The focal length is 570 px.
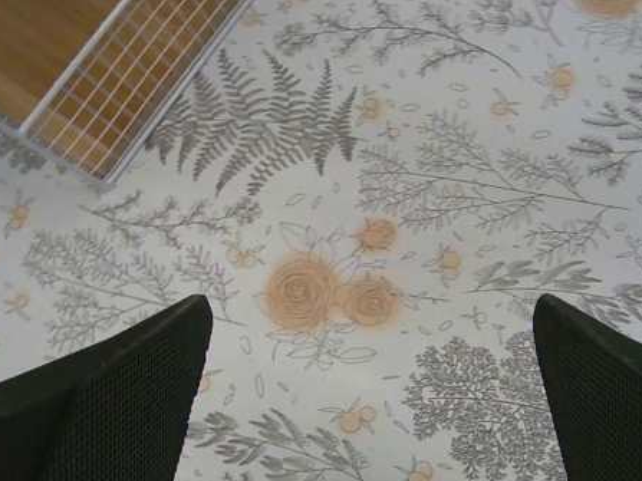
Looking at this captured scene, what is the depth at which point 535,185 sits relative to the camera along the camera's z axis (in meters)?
0.317

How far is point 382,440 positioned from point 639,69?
26.3 centimetres

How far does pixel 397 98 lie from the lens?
347mm

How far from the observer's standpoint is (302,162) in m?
0.351

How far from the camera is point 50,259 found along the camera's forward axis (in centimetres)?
37.3

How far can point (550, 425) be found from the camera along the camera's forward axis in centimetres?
28.8

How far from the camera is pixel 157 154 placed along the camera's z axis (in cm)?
37.4

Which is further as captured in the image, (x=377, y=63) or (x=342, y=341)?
(x=377, y=63)

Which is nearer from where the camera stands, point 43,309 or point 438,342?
point 438,342

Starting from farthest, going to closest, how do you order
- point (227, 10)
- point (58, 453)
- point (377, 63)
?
point (227, 10) → point (377, 63) → point (58, 453)

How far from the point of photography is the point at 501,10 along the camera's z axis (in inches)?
13.57

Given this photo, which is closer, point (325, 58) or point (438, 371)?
point (438, 371)

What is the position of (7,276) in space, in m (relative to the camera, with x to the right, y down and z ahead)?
(-0.198, 0.023, 0.377)

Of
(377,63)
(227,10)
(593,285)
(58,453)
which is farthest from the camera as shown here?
(227,10)

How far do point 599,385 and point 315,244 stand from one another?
0.804 ft

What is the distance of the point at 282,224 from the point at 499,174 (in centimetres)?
13.2

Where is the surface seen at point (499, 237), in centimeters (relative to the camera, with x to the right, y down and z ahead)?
(10.2, -0.2, 31.5)

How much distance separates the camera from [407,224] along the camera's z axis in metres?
0.328

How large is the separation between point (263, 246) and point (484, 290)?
5.23 inches

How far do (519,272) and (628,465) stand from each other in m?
0.229

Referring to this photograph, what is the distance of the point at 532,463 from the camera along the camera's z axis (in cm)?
28.7

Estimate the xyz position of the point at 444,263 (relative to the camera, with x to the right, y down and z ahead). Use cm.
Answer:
(7.1, 1.3, 31.9)

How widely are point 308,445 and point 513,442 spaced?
11.1 cm
